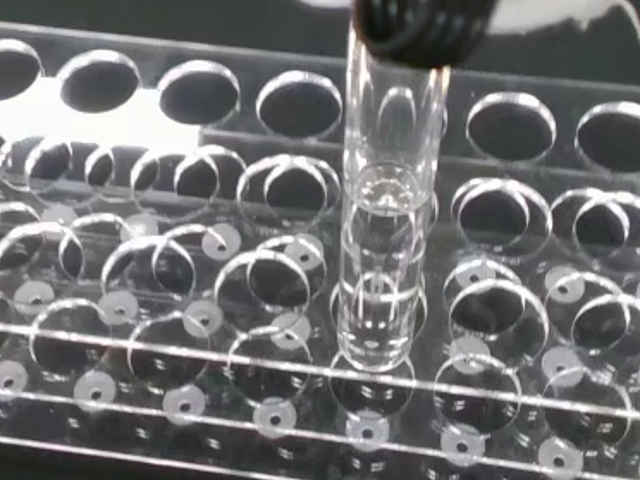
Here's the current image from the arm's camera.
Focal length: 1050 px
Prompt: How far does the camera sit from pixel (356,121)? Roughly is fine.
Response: ~17 centimetres

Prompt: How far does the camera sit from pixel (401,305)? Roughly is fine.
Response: ~22 centimetres

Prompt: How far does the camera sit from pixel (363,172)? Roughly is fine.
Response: ~18 centimetres

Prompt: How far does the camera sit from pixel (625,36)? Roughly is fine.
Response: ~34 centimetres

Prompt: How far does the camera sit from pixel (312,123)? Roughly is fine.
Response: ~32 centimetres

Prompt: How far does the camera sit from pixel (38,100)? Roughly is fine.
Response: ~25 centimetres

